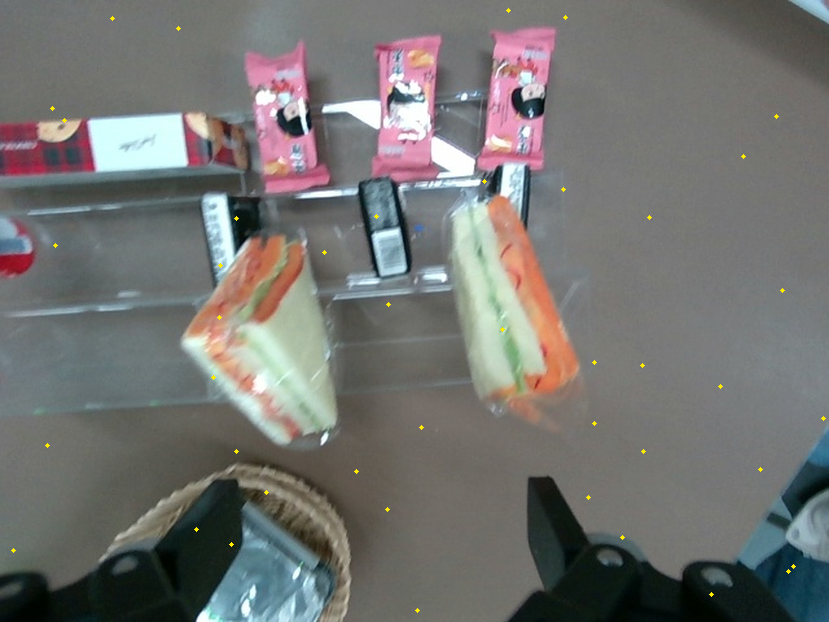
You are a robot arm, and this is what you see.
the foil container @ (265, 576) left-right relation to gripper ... Left.
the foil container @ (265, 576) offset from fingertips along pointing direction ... 29.0 centimeters.
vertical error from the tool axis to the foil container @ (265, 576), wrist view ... 24.0 centimeters down.
